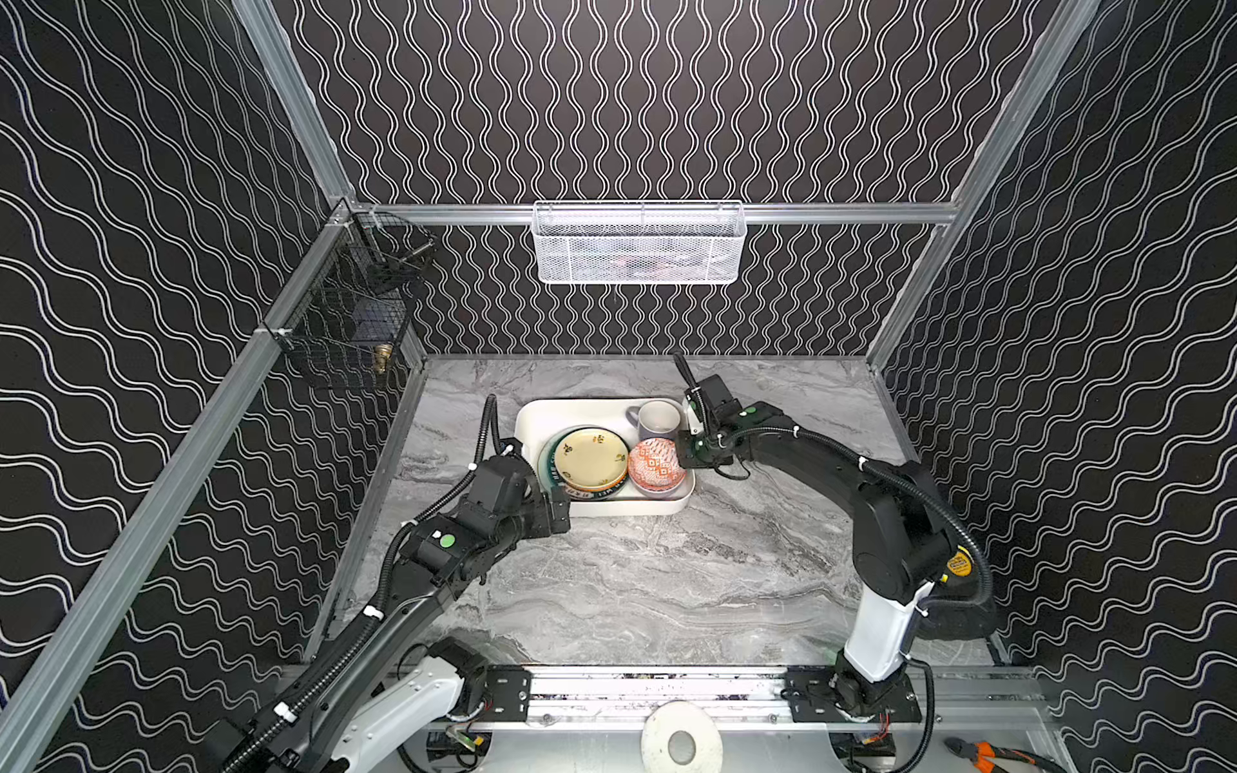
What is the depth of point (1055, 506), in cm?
72.7
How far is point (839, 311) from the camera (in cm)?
116.7
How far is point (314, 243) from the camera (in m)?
0.858
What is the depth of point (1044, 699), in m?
0.761
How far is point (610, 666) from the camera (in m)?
0.791
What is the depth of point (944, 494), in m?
1.007
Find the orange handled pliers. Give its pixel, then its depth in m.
(984, 754), 0.702 m
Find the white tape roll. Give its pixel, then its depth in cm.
(663, 719), 73.4 cm
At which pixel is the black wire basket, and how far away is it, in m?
(345, 328), 0.956 m
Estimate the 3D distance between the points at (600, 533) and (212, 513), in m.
0.590
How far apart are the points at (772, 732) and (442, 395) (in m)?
0.946
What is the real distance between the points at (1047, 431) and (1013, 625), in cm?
35.0
